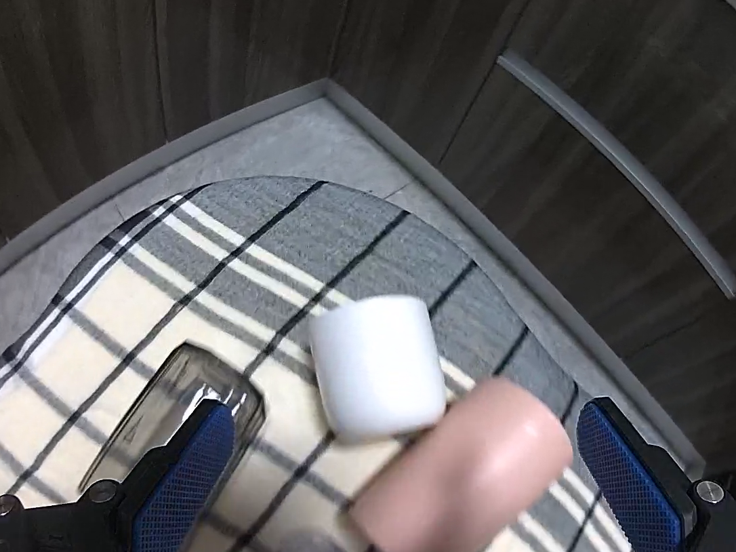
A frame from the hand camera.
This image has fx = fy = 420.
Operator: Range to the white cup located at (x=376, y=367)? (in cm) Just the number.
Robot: 18.9
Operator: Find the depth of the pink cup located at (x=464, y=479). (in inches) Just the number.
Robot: 6.9
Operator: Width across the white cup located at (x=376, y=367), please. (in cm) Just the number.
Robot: 6.2
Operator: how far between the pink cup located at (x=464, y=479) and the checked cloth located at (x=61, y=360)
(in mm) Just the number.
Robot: 240
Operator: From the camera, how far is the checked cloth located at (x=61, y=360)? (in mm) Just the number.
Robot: 186
